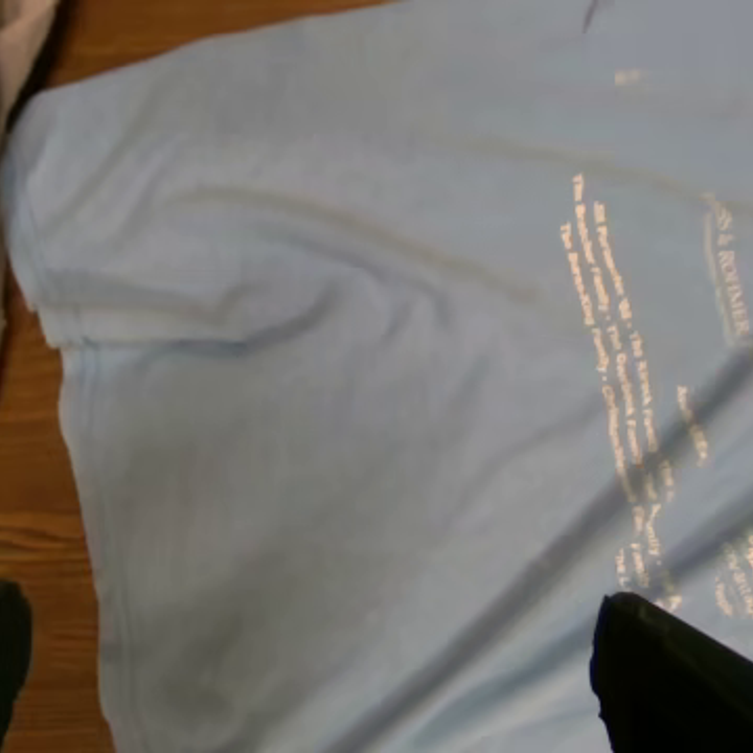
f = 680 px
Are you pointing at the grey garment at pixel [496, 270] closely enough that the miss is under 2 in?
no

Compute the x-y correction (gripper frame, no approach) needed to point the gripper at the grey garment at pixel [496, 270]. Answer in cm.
right: 8.3; down: 2.1

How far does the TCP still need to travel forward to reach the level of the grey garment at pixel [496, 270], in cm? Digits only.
23.2

